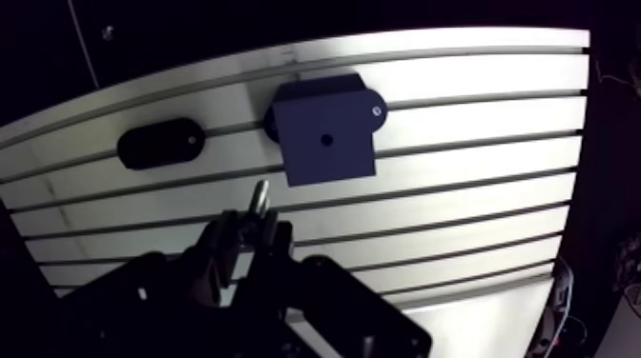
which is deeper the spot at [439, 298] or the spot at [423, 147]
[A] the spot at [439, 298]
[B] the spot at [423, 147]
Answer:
[A] the spot at [439, 298]
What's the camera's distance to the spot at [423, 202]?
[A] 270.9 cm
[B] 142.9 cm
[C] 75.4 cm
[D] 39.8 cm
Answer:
[D] 39.8 cm
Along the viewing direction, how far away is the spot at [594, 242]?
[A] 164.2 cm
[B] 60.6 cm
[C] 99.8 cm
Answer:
[A] 164.2 cm
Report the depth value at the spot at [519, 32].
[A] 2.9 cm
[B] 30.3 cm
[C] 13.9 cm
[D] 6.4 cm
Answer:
[B] 30.3 cm
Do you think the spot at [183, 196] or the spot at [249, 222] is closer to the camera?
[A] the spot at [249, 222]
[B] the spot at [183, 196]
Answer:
[A] the spot at [249, 222]
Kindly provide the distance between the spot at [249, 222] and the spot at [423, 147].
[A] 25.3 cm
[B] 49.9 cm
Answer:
[A] 25.3 cm
